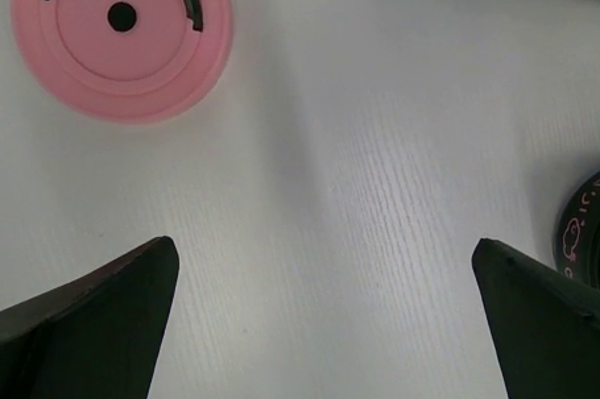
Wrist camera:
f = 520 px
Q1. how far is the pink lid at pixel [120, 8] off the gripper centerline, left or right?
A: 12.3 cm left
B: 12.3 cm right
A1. A: 12.3 cm left

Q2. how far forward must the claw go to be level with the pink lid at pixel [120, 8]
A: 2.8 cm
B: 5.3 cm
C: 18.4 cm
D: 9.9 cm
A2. C: 18.4 cm

